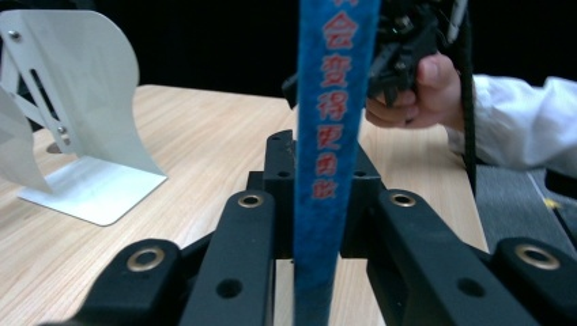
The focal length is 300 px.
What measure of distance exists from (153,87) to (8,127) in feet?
1.240

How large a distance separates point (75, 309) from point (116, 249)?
0.055 metres

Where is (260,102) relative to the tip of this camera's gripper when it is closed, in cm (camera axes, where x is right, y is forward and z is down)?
(-5.6, 42.7, -10.5)

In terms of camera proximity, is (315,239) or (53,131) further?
(53,131)

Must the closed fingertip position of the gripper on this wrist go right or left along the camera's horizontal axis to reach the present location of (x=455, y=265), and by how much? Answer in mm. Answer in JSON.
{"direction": "right", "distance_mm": 27}

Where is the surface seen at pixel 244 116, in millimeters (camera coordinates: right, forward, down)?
(-73, 486, -78)

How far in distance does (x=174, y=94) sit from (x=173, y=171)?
0.275m

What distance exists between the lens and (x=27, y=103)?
325mm

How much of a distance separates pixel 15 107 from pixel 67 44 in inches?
3.67

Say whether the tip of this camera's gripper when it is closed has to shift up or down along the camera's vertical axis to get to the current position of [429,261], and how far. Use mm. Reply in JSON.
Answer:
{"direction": "down", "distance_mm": 24}

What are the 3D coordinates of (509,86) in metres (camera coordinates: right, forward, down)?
(0.236, 0.313, -0.082)

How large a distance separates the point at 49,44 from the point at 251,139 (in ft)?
0.798

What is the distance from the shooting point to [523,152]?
0.320 metres

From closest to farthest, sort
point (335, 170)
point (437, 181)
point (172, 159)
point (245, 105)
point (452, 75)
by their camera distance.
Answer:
point (335, 170) < point (452, 75) < point (437, 181) < point (172, 159) < point (245, 105)

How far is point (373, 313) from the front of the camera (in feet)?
0.673

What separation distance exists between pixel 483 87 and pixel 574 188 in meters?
0.166

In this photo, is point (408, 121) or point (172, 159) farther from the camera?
point (172, 159)

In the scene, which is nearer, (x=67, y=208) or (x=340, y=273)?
(x=340, y=273)

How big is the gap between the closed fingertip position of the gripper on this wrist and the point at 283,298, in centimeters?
14.3

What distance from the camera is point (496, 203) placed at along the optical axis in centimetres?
117.0

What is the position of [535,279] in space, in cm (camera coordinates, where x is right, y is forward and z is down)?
(4.4, 5.3, 2.1)

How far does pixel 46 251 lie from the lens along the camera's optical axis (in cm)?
25.1

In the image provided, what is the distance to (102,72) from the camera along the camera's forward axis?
0.967 feet

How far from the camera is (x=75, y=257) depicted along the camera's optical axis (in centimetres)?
24.7

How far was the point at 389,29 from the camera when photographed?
0.835 feet

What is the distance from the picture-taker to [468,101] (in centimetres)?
29.4

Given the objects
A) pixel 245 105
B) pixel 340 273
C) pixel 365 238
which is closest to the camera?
pixel 365 238
